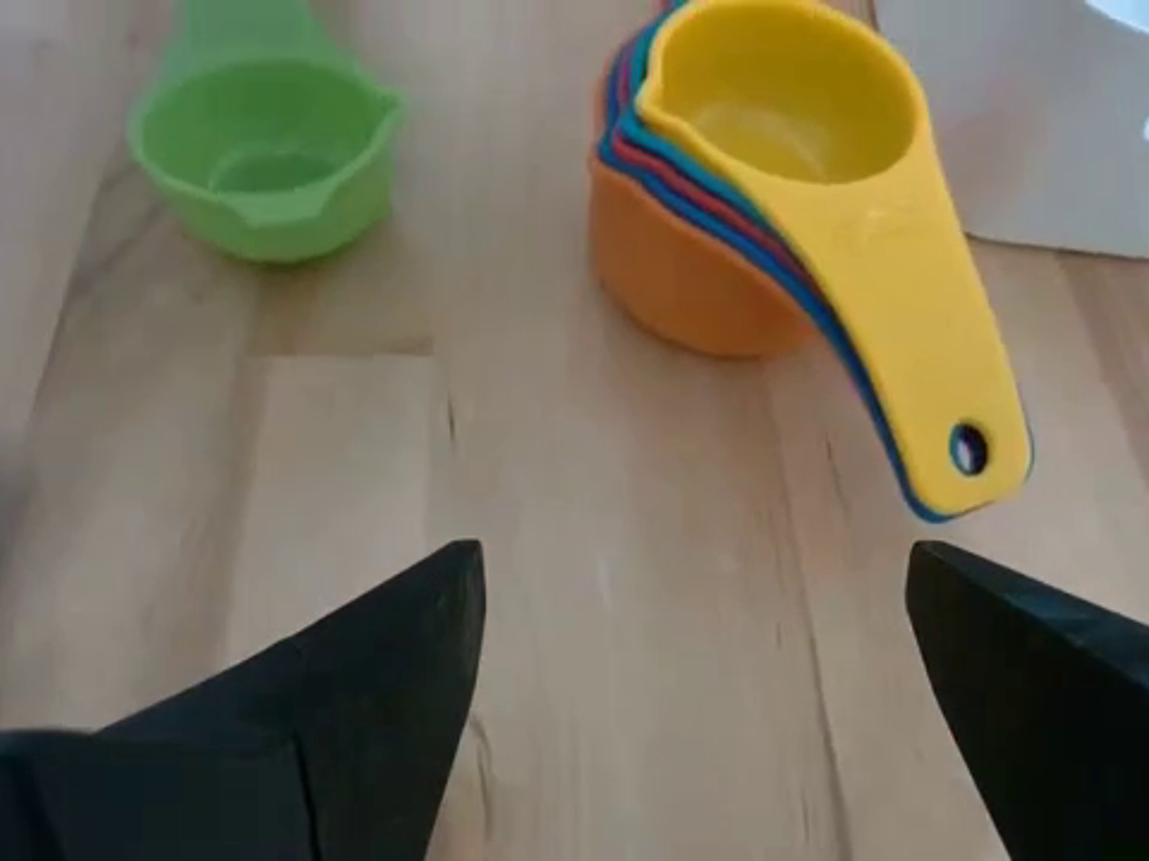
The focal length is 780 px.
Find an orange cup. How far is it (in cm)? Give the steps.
Pixel: (692, 290)
Opposite edges: (589, 219), (779, 352)
Size in the image = sqrt((779 - 589)^2 + (352 - 219)^2) = 232 px
Actual size ≈ 6.3 cm
Distance = focal length * actual size / size in the image = 780 * 6.3 / 232 = 21.2 cm
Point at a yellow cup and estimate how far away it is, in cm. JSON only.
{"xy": [781, 94], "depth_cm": 19.8}
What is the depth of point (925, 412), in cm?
15.6
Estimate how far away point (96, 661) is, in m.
0.164
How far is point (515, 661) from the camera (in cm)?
17.8
